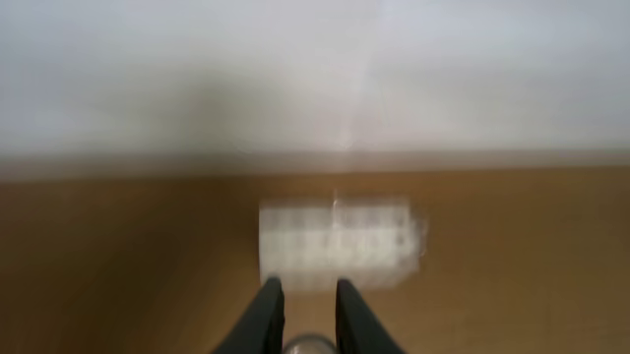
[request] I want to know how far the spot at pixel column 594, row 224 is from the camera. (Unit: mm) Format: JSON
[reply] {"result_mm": 519}
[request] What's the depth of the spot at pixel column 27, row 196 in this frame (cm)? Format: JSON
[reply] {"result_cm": 44.3}
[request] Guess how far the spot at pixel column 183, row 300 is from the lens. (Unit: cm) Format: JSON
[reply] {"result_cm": 39.5}
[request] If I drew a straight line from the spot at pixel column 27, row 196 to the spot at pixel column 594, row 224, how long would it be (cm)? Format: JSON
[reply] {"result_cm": 86.9}
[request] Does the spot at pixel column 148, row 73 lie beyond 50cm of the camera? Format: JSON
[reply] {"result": false}
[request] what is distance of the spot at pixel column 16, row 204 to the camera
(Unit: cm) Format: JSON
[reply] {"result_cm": 43.5}
